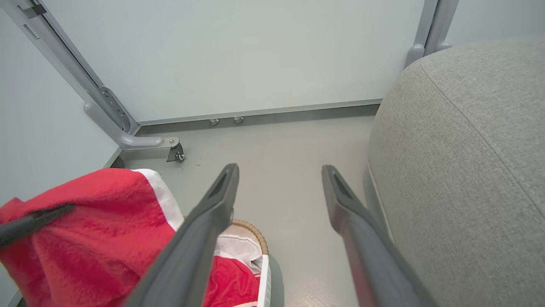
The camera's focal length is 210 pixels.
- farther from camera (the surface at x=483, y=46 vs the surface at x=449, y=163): The surface at x=483, y=46.
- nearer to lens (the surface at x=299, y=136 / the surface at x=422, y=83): The surface at x=422, y=83.
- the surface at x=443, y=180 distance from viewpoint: 21.7 centimeters.
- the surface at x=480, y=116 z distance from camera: 20.7 centimeters.
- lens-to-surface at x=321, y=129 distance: 71.2 centimeters.
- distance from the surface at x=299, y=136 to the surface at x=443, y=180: 50.6 centimeters.
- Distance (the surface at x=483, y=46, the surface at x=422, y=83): 9.4 centimeters.
